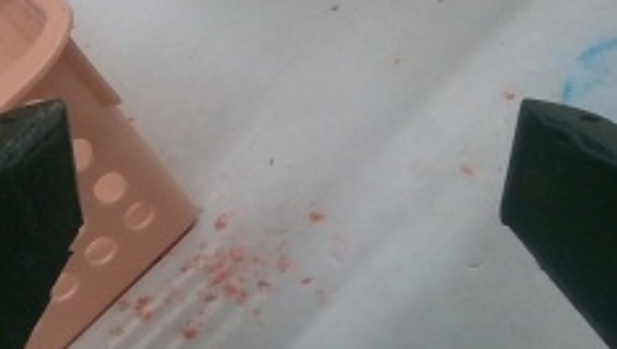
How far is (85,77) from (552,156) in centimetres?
10.0

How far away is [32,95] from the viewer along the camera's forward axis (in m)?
0.123

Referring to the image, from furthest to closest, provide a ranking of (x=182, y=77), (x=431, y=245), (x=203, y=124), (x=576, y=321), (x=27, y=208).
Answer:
(x=182, y=77) > (x=203, y=124) > (x=431, y=245) > (x=576, y=321) > (x=27, y=208)

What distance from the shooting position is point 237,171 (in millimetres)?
194

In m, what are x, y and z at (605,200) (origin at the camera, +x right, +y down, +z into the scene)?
(0.042, 0.004, 0.084)

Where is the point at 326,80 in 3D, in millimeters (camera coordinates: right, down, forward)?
(6, -34, 206)

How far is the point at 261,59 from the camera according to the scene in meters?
0.225

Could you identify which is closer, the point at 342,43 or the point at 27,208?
the point at 27,208

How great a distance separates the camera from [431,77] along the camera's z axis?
7.51 inches

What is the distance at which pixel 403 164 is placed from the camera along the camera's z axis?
0.174 m

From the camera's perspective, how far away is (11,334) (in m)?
0.075

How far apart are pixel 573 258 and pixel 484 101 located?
0.095 meters

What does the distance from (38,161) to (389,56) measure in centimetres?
14.2

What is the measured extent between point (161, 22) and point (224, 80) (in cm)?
6.4

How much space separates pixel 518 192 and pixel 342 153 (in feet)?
0.276

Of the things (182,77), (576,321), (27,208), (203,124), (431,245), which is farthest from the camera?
(182,77)

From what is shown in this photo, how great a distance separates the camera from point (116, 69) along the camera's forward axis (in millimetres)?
255

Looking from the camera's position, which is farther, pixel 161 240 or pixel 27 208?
pixel 161 240

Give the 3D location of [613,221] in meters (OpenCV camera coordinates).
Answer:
(0.042, 0.007, 0.083)

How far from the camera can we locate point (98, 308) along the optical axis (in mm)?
171

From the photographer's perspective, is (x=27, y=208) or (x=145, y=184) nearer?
(x=27, y=208)

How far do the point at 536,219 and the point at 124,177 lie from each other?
0.105m

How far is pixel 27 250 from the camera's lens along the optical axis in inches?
3.19
